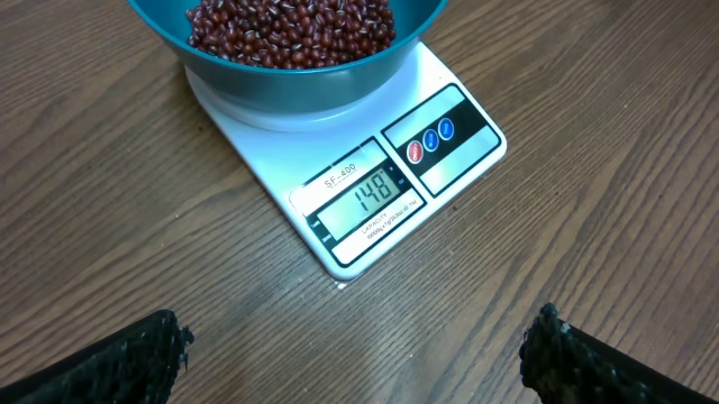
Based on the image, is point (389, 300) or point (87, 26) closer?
point (389, 300)

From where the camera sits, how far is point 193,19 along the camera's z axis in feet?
0.70

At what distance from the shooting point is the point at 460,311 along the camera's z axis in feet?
0.74

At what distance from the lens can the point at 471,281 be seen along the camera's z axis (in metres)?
0.23

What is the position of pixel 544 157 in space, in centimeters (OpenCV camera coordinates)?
(13.4, -3.3, 26.7)

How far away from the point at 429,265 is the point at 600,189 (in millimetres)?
143

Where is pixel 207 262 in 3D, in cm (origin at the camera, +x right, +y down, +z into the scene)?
(-9.4, 3.6, 22.1)

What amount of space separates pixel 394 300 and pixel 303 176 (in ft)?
0.31

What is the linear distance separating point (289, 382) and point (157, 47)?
25.0 centimetres

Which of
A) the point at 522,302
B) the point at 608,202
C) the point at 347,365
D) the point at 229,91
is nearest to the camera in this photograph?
the point at 229,91

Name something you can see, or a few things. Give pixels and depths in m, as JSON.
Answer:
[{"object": "display", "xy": [369, 193], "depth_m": 0.226}]

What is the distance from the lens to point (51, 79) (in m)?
0.25

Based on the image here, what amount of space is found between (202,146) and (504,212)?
0.21 meters

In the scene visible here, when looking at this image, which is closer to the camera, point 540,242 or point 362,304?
point 362,304

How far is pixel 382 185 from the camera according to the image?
0.23 m

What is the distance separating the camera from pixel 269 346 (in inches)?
8.22

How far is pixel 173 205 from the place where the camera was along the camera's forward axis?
0.23m

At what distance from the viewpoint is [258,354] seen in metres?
0.21
